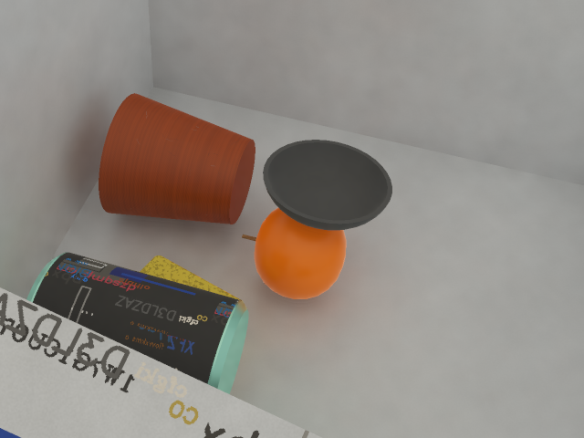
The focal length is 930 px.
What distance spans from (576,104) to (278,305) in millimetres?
256

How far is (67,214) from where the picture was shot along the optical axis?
0.636 m

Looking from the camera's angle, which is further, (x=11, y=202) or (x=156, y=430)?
(x=11, y=202)

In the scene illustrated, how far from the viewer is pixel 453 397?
57.4 cm

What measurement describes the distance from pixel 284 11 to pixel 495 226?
8.60 inches

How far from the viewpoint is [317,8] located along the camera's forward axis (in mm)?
659

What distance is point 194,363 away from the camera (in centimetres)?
47.4

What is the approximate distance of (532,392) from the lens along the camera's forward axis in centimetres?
58.0

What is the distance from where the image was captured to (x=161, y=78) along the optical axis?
0.746 metres

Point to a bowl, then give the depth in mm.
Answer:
[327,184], 602 mm

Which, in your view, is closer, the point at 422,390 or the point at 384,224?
the point at 422,390

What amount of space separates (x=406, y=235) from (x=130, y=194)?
0.197 meters

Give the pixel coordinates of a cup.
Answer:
(173, 165)

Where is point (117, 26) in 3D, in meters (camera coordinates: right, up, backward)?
(-0.121, 0.133, -0.645)

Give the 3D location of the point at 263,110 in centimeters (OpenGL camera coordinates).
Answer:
(-2.3, 8.6, -74.1)

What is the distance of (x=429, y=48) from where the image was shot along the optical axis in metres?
0.658

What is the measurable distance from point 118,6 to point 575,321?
376mm

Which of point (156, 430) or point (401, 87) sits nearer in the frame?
point (156, 430)

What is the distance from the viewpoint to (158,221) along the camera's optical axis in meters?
0.657
